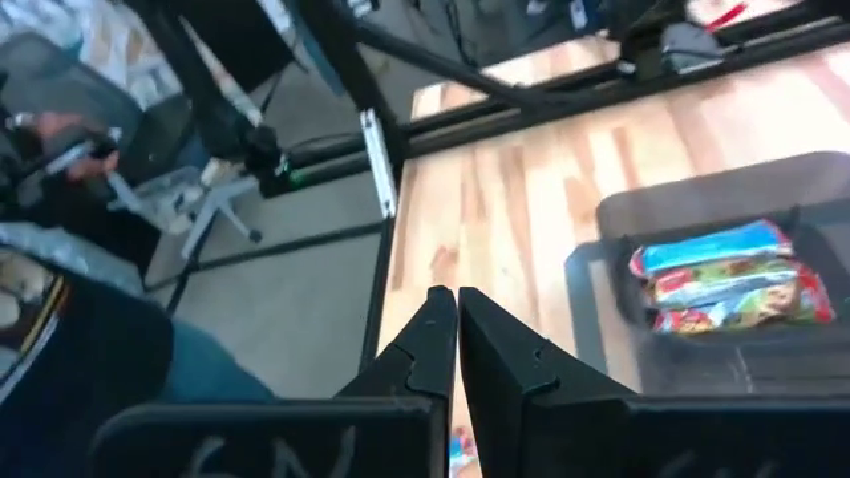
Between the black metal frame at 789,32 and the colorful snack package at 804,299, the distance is 37.6cm.
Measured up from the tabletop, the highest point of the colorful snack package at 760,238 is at 2.9cm.
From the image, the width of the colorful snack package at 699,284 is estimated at 3.3cm.
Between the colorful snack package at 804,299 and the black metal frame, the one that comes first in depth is the colorful snack package.
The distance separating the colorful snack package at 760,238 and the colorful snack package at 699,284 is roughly 7.3cm.
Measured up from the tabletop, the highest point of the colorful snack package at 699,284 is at 2.8cm.
